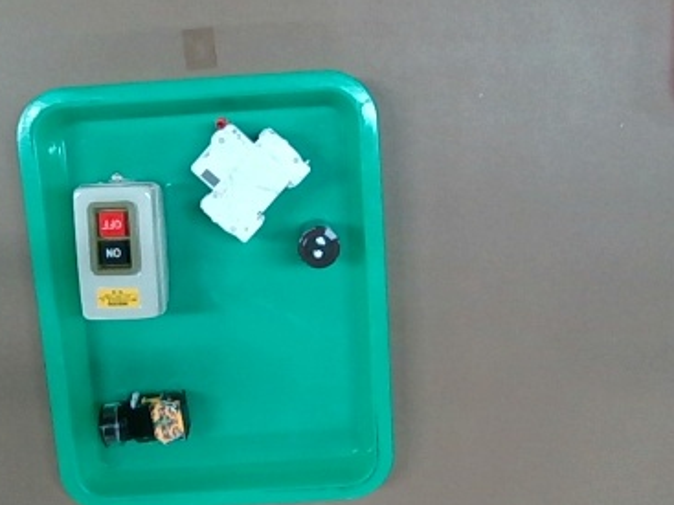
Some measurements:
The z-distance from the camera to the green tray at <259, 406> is 0.574m.
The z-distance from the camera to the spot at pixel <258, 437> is 0.578m.
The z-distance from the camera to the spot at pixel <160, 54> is 0.528m.
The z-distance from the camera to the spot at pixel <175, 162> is 0.539m.
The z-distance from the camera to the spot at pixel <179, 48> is 0.528m.
